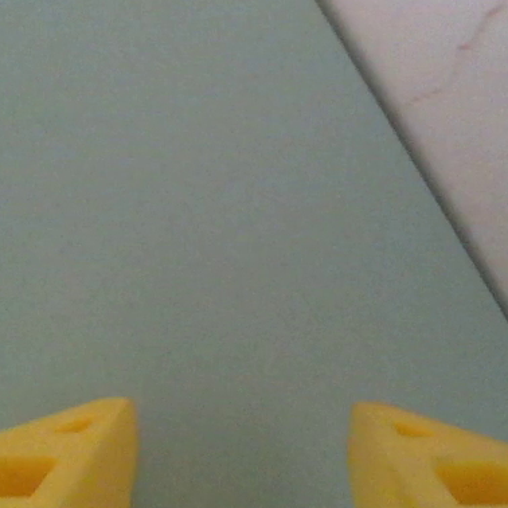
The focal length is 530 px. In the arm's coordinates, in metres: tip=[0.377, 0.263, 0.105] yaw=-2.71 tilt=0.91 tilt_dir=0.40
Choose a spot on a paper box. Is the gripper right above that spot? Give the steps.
Paper box: pixel (157, 168)
Spot straight below the gripper: (474, 288)
Offset right in the image: about -0.046 m
Offset up in the image: about 0.033 m
Image right, in the arm's axes = (cos(yaw), sin(yaw)) = (cos(-2.71), sin(-2.71)) = (-0.908, -0.418)
Image up, in the arm's axes = (-sin(yaw), cos(yaw)) = (0.418, -0.908)
Move = offset right * image right + offset up * image up = -0.046 * (-0.908, -0.418) + 0.033 * (0.418, -0.908) = (0.056, -0.011) m
Target = tip + move = (0.377, 0.263) + (0.056, -0.011) = (0.433, 0.252) m
Distance to move = sqrt(0.056^2 + (-0.011)^2) = 0.057 m
Lined up (within 0.02 m)? 0.057 >= 0.02, so no
